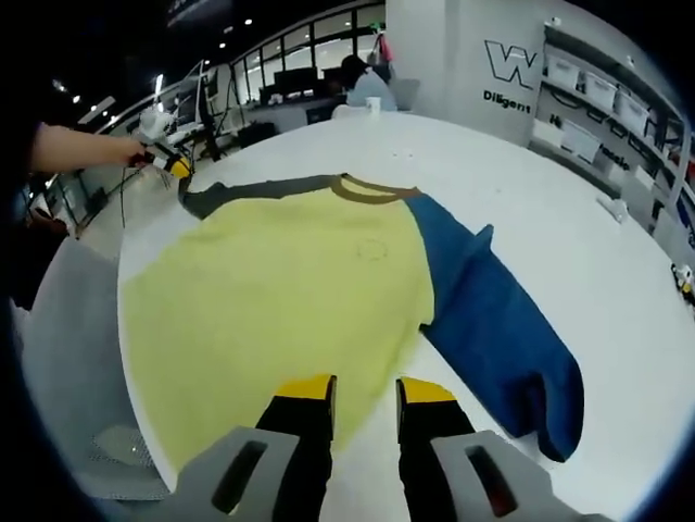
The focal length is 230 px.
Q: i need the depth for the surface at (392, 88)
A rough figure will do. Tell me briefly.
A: The depth of the surface at (392, 88) is 1740 millimeters.
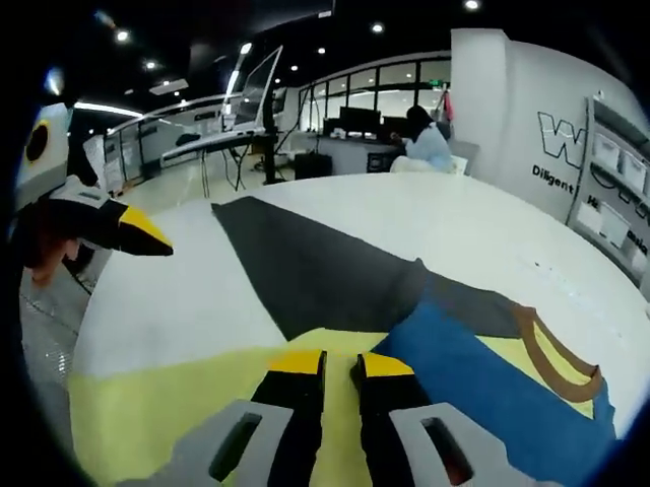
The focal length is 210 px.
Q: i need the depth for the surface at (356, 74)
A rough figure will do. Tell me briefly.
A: The depth of the surface at (356, 74) is 3528 millimeters.
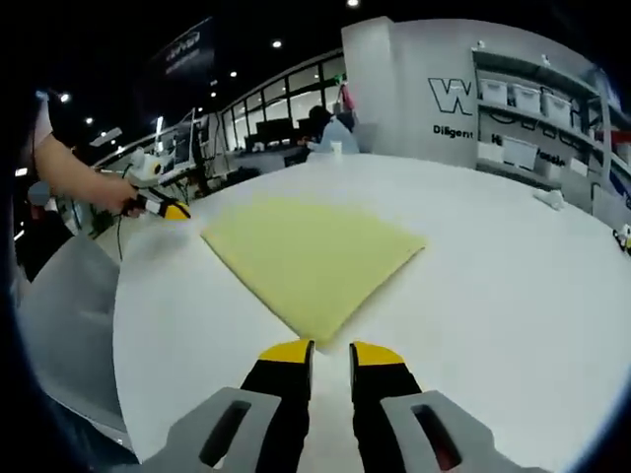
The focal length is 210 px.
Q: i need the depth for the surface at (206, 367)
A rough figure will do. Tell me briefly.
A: The depth of the surface at (206, 367) is 143 millimeters.
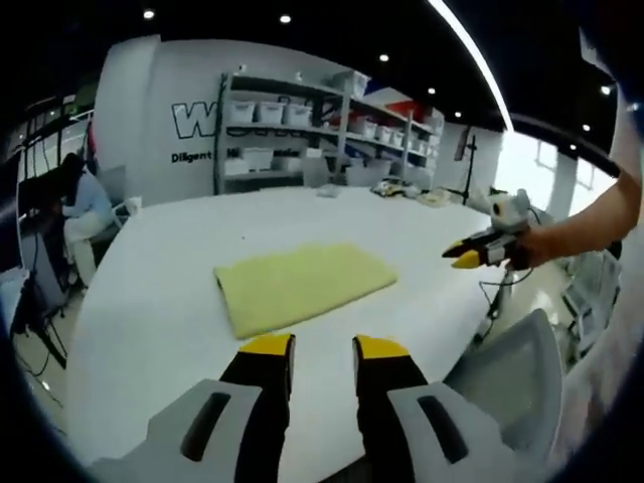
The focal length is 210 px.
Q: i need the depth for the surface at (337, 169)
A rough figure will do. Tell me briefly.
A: The depth of the surface at (337, 169) is 2697 millimeters.
